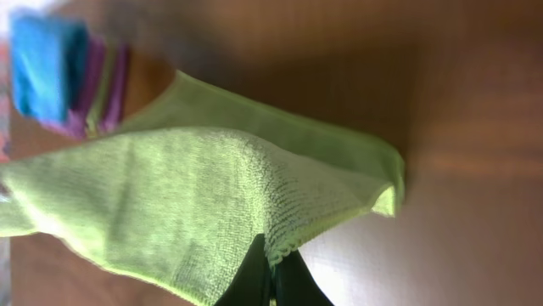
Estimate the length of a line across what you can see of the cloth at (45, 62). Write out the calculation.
True size ≈ 15.0 cm
Edges: (39, 120), (51, 17)
Size in the image = √((51 − 39)² + (120 − 17)²) = 104 px
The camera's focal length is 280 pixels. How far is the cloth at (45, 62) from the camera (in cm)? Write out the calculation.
Distance = focal length × true size / size in the image = 280 × 15.0 / 104 = 40.4 cm
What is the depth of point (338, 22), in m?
0.268
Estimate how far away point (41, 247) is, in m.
0.650
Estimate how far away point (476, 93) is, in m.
0.212
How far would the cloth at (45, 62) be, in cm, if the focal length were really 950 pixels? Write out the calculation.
Distance = focal length × true size / size in the image = 950 × 15.0 / 104 = 137.0 cm
